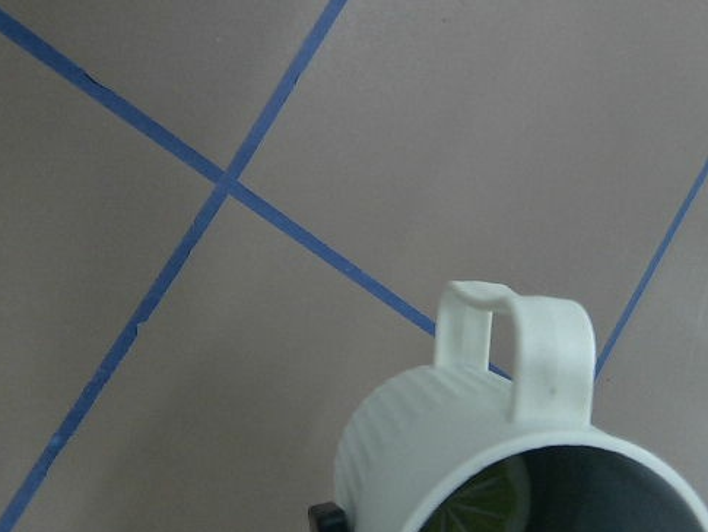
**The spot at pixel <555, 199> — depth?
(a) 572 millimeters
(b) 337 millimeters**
(a)

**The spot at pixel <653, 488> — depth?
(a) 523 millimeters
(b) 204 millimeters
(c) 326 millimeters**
(b)

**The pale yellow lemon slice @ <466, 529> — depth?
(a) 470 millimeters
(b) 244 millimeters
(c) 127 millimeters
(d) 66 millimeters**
(b)

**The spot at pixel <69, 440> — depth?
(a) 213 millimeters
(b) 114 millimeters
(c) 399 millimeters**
(c)

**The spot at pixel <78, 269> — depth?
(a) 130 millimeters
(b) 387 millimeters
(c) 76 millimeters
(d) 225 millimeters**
(b)

